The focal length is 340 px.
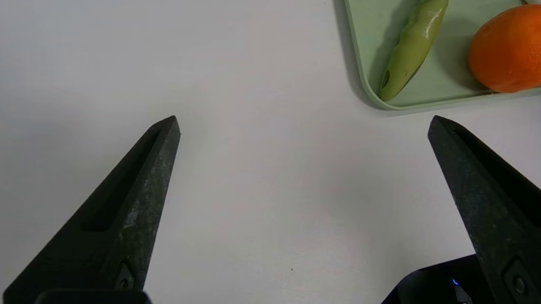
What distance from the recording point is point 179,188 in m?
0.267

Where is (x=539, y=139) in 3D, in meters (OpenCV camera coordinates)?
(0.278, -0.013, 0.337)

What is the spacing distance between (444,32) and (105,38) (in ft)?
1.035

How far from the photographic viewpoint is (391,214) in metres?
0.300

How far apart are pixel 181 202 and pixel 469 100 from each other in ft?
0.945

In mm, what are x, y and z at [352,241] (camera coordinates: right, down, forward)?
(70, 76, 290)

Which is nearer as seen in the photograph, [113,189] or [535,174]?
[113,189]

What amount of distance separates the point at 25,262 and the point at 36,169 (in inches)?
2.62

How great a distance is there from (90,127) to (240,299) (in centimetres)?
17.8

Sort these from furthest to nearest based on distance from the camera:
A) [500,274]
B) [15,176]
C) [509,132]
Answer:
[509,132] → [15,176] → [500,274]

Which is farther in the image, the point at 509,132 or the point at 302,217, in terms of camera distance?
the point at 509,132

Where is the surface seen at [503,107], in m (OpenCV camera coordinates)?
(0.237, -0.045, 0.332)

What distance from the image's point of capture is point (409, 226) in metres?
0.302

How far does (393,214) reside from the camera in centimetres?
30.0

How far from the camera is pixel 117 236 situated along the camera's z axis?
0.076m

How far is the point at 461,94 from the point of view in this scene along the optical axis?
32.3 cm

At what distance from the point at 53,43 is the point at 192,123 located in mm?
124

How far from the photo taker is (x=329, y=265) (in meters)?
0.285

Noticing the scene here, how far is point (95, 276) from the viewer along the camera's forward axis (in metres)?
0.067

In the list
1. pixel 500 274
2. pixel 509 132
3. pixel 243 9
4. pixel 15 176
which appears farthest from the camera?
pixel 509 132

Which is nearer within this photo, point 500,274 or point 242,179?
point 500,274

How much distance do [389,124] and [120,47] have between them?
242 mm

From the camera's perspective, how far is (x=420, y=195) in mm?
307
